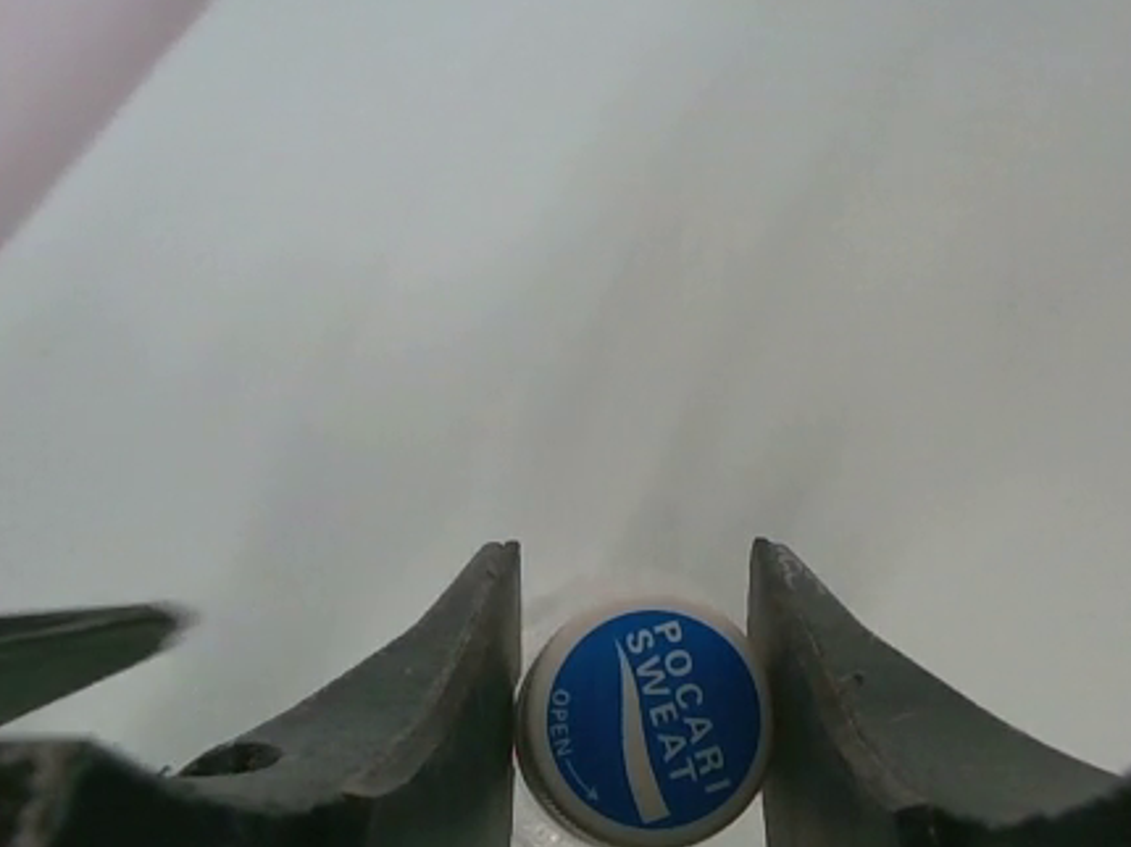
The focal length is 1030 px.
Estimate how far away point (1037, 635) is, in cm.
37.3
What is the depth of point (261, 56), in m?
0.709
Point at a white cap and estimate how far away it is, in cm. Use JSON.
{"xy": [643, 708], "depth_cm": 11.6}
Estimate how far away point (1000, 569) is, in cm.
39.0
